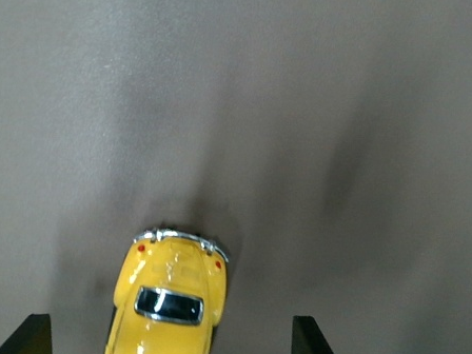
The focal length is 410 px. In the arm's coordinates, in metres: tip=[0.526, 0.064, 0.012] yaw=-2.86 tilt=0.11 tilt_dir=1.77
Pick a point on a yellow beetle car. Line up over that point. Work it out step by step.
Yellow beetle car: pixel (171, 284)
Going straight down, the gripper lands at: (173, 325)
Gap right in the picture: about 0.001 m
Gap up in the picture: about 0.022 m
Picture right, in the arm's axes = (cos(yaw), sin(yaw)) = (cos(-2.86), sin(-2.86)) = (-0.961, -0.278)
Picture up, in the arm's axes = (-sin(yaw), cos(yaw)) = (0.278, -0.961)
Move = gap right * picture right + gap up * picture up = 0.001 * (-0.961, -0.278) + 0.022 * (0.278, -0.961) = (0.005, -0.021) m
New position = tip + move = (0.526, 0.064) + (0.005, -0.021) = (0.531, 0.043) m
Distance to move = sqrt(0.005^2 + (-0.021)^2) = 0.022 m
Lined up to begin with (within 0.02 m)? 0.022 >= 0.02, so no
